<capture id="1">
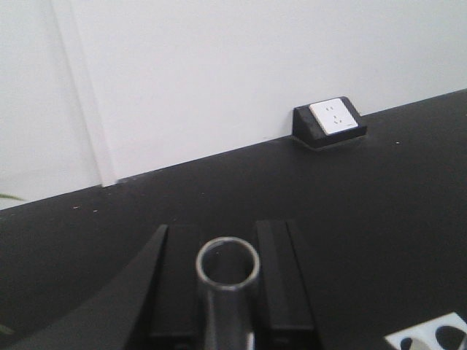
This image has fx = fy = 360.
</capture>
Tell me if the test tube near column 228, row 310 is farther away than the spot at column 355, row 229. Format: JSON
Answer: {"estimate": false}
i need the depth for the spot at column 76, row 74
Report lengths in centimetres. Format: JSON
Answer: {"estimate_cm": 60.4}
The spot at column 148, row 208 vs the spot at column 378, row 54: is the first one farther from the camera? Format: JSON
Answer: {"estimate": false}
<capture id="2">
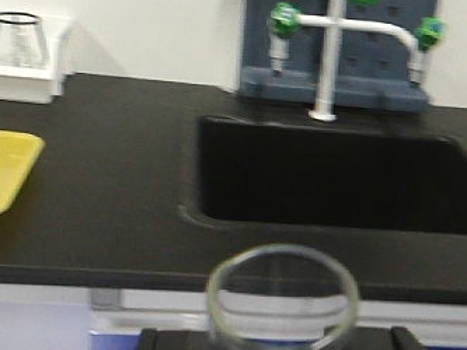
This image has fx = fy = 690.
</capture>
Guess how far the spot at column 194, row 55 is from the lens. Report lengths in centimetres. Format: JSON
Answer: {"estimate_cm": 146.9}
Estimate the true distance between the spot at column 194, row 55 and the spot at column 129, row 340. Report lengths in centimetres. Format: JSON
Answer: {"estimate_cm": 77.0}
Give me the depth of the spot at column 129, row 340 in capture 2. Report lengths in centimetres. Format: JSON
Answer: {"estimate_cm": 84.9}
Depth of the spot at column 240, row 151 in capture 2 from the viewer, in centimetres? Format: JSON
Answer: {"estimate_cm": 132.3}
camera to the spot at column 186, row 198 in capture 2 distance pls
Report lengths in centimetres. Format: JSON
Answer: {"estimate_cm": 98.1}
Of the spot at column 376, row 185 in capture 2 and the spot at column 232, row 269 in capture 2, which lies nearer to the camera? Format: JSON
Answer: {"estimate": "spot at column 232, row 269 in capture 2"}
